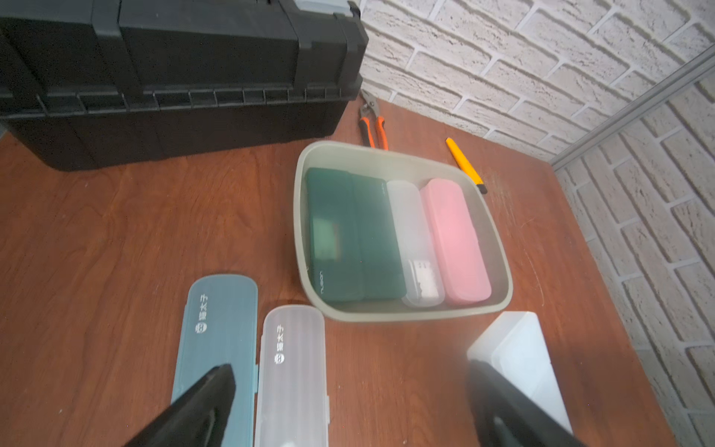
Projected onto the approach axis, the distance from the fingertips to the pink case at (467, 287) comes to 25 centimeters.
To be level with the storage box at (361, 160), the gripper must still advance 37 centimeters.
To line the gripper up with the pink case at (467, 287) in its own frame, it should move 18 centimeters right and 16 centimeters down.
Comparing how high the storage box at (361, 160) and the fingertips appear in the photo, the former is higher.
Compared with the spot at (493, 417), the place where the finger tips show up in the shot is higher.
